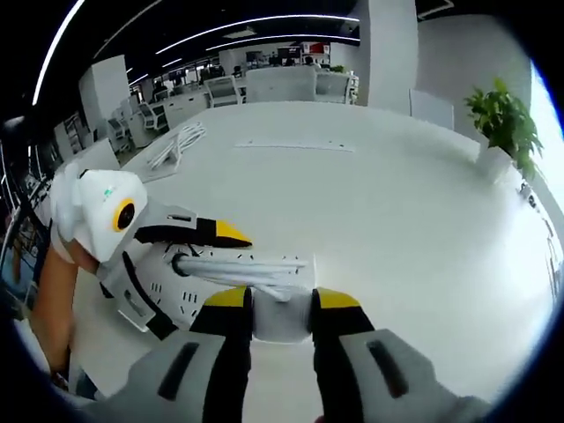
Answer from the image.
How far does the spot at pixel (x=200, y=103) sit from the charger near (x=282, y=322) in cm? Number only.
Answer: 280.3
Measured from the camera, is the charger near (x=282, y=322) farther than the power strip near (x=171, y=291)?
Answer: Nope.
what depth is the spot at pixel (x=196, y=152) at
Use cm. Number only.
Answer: 44.8
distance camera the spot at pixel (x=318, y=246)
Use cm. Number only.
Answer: 22.1
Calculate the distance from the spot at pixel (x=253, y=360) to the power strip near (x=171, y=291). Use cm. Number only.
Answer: 10.7
